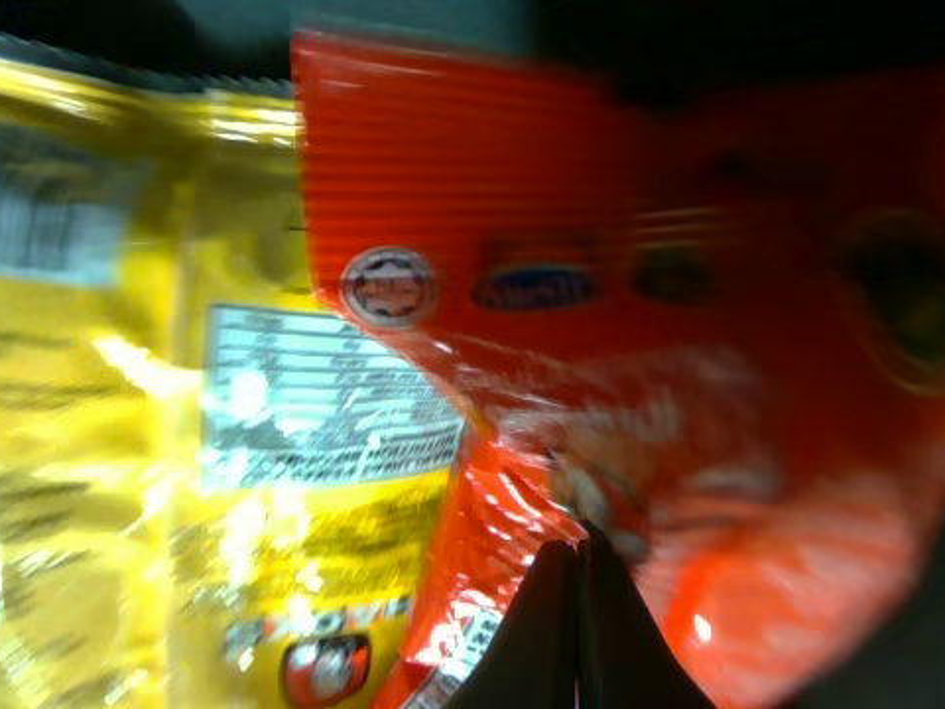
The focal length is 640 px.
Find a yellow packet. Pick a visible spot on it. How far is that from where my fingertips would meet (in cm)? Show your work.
Where the fingertips would meet: at (565, 586), depth: about 9.5 cm
Yellow packet: at (321, 426), depth: about 10.0 cm
Ahead = object depth - fingertip depth = 10.0 - 9.5 = 0.5 cm
Right of the fingertips: about -3.8 cm
Down from the fingertips: about -2.3 cm
Total distance = sqrt(ahead^2 + right^2 + down^2) = sqrt(0.5^2 + (-3.8)^2 + (-2.3)^2) = 4.5 cm
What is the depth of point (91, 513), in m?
0.093
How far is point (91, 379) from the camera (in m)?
0.087
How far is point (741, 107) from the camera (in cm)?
11.4
